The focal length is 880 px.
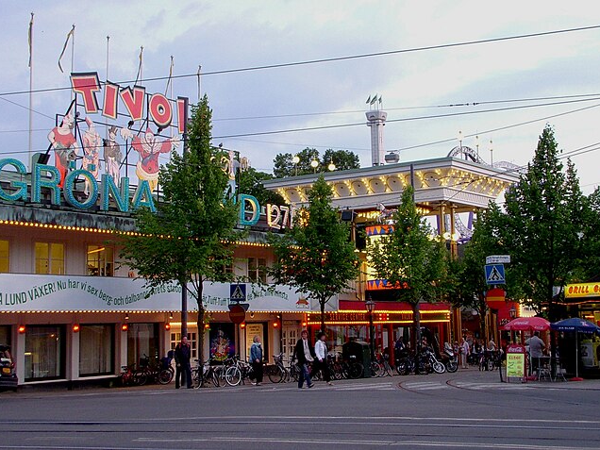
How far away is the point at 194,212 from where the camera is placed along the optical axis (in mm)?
34681

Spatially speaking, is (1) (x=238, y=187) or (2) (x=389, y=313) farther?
(2) (x=389, y=313)

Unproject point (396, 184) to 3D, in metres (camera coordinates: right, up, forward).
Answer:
(6.59, 2.76, 59.98)

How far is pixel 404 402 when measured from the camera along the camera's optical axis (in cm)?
2099

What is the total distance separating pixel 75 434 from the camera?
50.1 feet

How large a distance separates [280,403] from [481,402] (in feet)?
15.9

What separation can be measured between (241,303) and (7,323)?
9933 millimetres

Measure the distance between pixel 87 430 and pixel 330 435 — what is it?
15.2ft

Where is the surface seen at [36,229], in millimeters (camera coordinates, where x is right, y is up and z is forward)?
(-10191, -182, 34228)

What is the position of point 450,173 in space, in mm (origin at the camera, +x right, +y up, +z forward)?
(9805, 3381, 57347)

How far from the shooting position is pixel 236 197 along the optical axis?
39853mm

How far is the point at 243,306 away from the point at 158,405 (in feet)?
44.1

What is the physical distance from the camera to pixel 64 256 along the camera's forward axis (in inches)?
1403

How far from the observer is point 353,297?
175 ft

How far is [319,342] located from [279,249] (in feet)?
36.6

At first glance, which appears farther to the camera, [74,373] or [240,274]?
[240,274]

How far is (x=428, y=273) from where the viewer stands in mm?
46354

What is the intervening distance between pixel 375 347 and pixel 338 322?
407cm

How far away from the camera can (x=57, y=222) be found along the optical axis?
33.1 metres

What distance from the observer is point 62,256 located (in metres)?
35.6

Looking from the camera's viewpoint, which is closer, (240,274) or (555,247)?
(555,247)

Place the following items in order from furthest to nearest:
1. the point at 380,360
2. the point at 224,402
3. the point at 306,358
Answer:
the point at 380,360 → the point at 306,358 → the point at 224,402

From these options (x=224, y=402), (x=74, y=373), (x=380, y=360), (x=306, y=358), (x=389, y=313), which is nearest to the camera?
(x=224, y=402)
